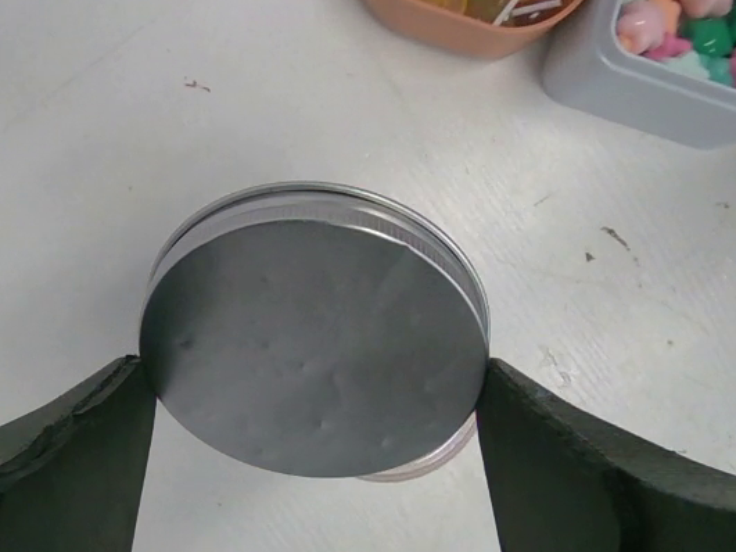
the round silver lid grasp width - 7.5 centimeters.
